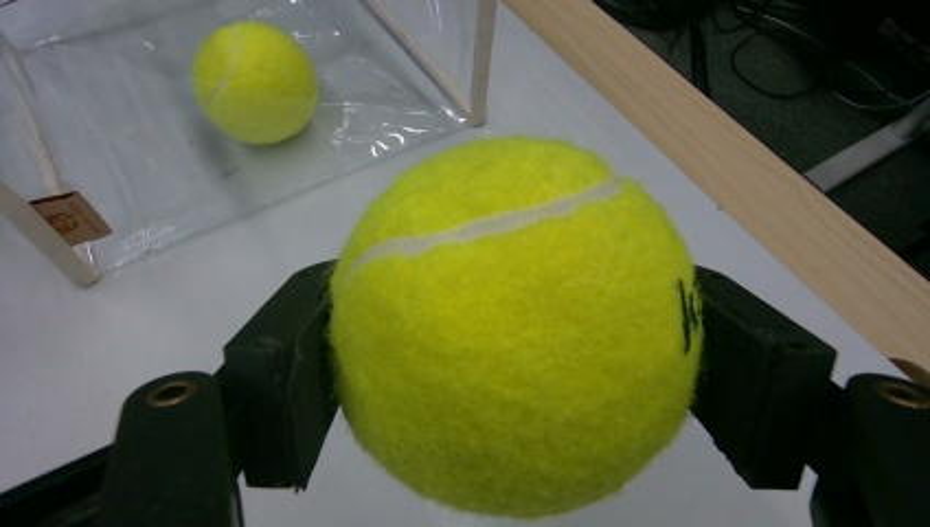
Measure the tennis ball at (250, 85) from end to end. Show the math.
True span ≈ 6.3 cm
Edges: (214, 122), (295, 42)
Span in pixels = sqrt((295 - 214)^2 + (122 - 42)^2) = 114 px
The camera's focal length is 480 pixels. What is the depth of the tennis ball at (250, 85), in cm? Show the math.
Depth = focal length * true span / span in pixels = 480 * 6.3 / 114 = 26.5 cm
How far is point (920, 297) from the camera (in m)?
0.297
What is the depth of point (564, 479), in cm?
6.7
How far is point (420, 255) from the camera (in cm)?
6.9
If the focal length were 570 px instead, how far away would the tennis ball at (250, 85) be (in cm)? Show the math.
Depth = focal length * true span / span in pixels = 570 * 6.3 / 114 = 31.5 cm
